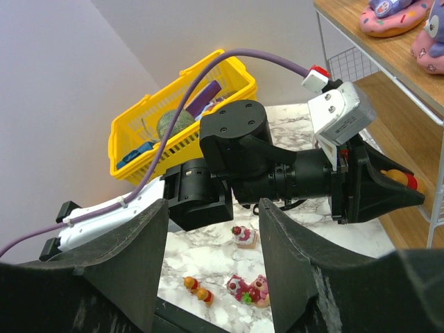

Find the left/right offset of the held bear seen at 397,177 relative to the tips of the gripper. right: 0.204 metres
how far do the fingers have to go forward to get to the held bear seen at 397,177 approx. 0.107 metres
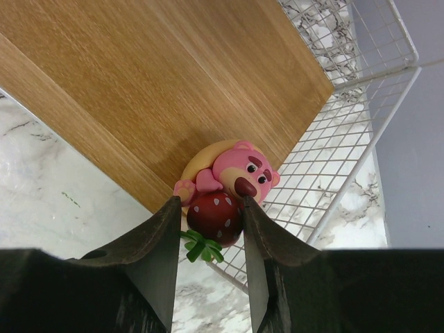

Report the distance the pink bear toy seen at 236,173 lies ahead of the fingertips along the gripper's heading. approx. 0.012 metres
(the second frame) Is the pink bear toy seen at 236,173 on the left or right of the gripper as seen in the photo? right
